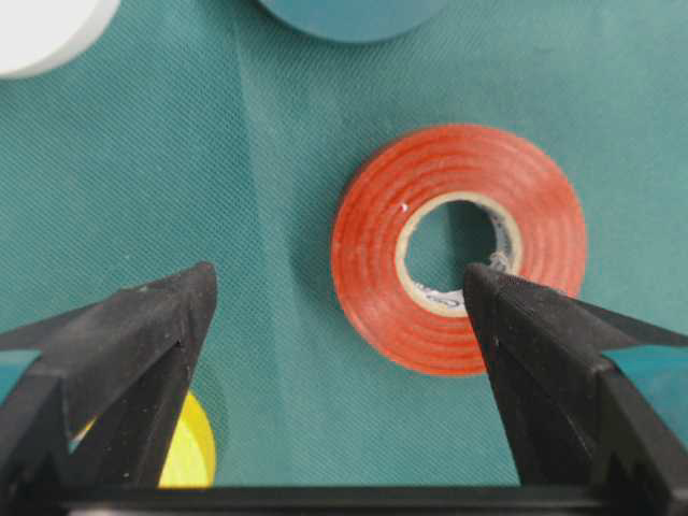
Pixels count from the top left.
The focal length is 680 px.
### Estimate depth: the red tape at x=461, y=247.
Around 220 mm

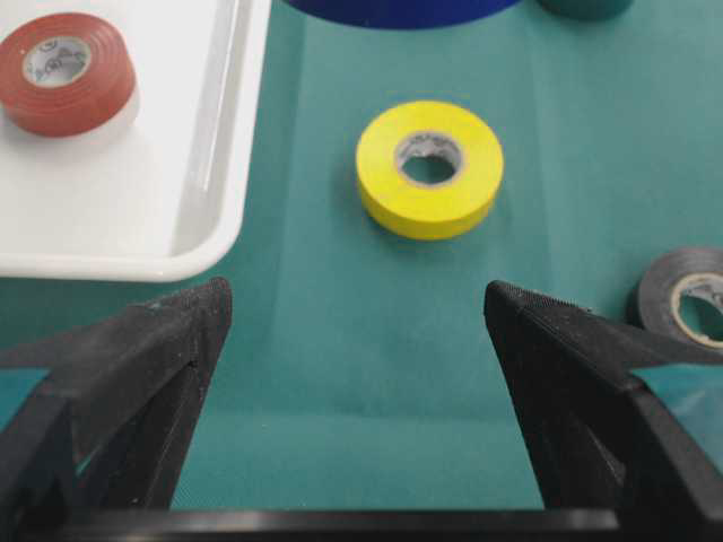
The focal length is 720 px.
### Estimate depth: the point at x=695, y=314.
Around 341 mm

